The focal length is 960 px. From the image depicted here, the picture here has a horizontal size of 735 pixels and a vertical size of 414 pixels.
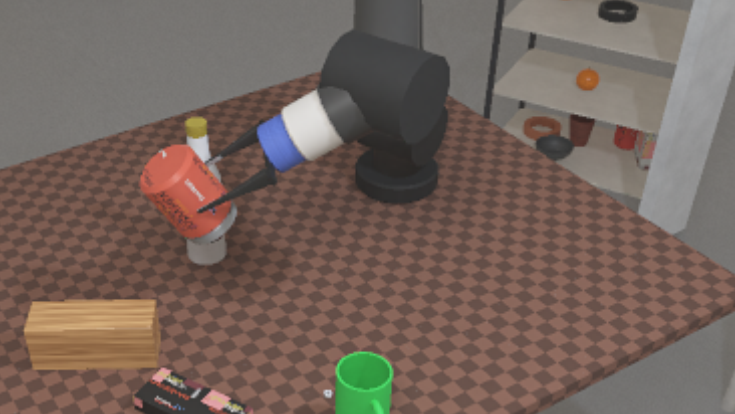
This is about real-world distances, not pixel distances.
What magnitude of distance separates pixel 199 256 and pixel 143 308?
0.684ft

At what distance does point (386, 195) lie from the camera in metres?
1.61

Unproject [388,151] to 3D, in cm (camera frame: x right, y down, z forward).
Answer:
(3.1, -8.8, 158.9)

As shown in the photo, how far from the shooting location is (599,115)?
8.944 ft

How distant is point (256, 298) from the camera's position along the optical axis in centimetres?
140.4

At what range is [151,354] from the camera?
125.9 cm

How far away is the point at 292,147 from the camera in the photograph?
1.17 meters

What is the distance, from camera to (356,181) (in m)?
1.65

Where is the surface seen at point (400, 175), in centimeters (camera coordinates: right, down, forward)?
(5.1, -5.0, 161.9)

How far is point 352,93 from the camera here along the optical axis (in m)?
1.14

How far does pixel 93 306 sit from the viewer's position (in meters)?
1.26

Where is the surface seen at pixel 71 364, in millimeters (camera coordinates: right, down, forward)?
(-401, 212, 1258)

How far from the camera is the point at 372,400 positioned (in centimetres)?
112.1
